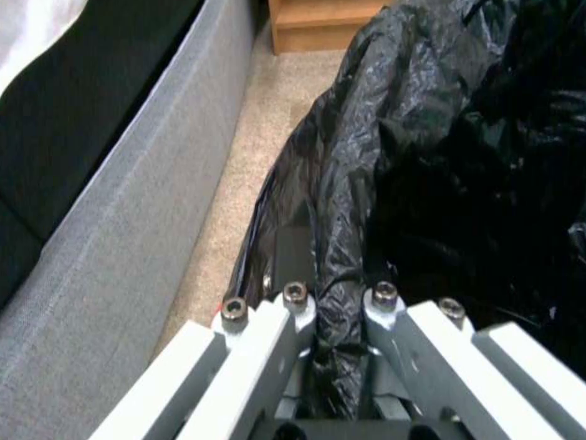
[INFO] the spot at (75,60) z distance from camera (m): 0.330
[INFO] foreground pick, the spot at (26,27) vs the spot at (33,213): spot at (26,27)
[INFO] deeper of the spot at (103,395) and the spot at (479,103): spot at (103,395)
